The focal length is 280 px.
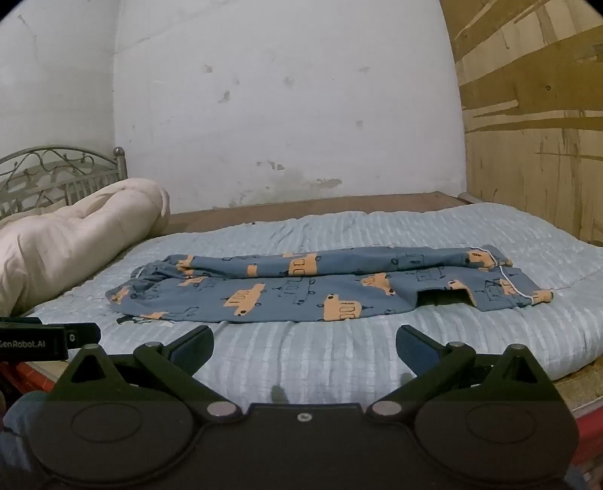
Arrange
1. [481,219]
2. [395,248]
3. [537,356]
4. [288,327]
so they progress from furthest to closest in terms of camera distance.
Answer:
[481,219] → [395,248] → [288,327] → [537,356]

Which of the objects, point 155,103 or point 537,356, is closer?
point 537,356

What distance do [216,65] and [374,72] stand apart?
977 millimetres

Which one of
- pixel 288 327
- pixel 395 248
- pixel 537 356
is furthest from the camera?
pixel 395 248

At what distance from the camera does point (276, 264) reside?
1.435 feet

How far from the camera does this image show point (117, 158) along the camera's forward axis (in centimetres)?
167.8

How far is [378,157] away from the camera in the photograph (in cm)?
149.4

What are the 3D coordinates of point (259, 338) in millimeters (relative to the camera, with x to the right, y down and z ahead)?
(-45, 80, 271)

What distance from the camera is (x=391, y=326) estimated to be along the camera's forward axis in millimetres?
264

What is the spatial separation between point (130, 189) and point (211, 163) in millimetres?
771

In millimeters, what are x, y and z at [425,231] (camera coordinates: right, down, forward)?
(264, -57, 579)

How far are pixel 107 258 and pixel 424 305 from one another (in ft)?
2.665

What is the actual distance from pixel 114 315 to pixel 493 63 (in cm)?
149.4

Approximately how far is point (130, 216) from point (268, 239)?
0.537m

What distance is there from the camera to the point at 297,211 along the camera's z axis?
4.261 ft

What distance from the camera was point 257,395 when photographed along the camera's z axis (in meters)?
0.220

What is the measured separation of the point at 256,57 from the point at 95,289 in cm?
156.4

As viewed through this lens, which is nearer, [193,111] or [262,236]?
[262,236]

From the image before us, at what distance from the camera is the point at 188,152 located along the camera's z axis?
1653mm

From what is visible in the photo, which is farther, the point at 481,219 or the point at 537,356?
the point at 481,219

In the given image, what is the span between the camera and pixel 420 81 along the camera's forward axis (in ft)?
4.221

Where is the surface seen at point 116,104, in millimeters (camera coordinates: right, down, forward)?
(-1465, -1195, 1587)

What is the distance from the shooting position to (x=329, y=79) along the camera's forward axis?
4.510 ft
